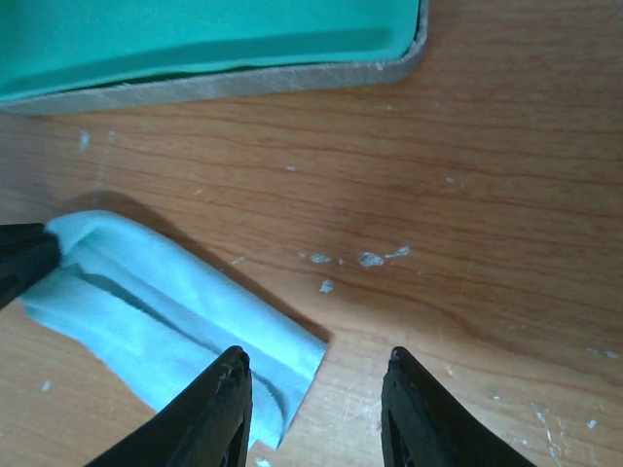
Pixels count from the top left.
the spot at (144, 64) further from lens than the spot at (552, 55)
(Y/N) Y
So is the spot at (520, 444) further from the camera than 5.8 inches, would you say? (Y/N) N
For this image, determine the depth of the spot at (565, 261). Answer in inches. 3.9 inches
How much is the distance from the spot at (240, 354) to the spot at (144, 64) in inches? 4.0 inches
